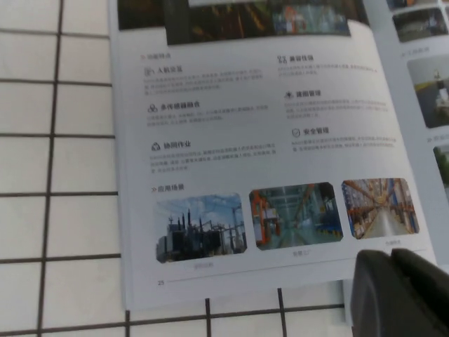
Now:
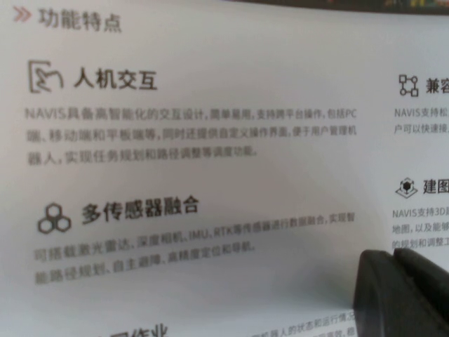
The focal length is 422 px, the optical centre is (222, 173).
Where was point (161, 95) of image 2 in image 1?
[190, 75]
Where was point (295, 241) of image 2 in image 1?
[249, 126]
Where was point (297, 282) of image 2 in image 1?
[253, 143]
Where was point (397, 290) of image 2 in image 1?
on the gripper
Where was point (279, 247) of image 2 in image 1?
[243, 128]
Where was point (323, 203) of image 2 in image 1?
[261, 111]
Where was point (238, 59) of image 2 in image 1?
[219, 61]
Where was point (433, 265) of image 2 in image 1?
on the gripper
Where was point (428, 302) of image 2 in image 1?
on the gripper
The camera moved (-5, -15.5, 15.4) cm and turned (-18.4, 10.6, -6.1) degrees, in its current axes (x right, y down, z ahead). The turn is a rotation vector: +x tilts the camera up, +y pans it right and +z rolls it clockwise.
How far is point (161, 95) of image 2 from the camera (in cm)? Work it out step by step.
Same point in image 1: (190, 75)
Lens distortion: small
With the camera's turn undone = (190, 75) rotated by (18.4, -10.6, 6.1) degrees = (119, -100)
Shift in y = -100 − 95 = -195 px
Pixels from centre = -100 − 173 = -273 px
Depth = (focal length × move down − pixels from centre × move ahead) / shift = (422 × (-15.5) − (-273) × 15.4) / (-195) = (-6541 − (-4204.2)) / (-195) = -2336.8 / (-195) = 12.0 cm
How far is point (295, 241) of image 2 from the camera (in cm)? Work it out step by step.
Same point in image 1: (249, 126)
Lens distortion: small
With the camera's turn undone = (249, 126) rotated by (18.4, -10.6, 6.1) degrees = (182, -23)
Shift in y = -23 − 241 = -264 px
Pixels from centre = -23 − 173 = -196 px
Depth = (focal length × move down − pixels from centre × move ahead) / shift = (422 × (-15.5) − (-196) × 15.4) / (-264) = (-6541 − (-3018.4)) / (-264) = -3522.6 / (-264) = 13.3 cm
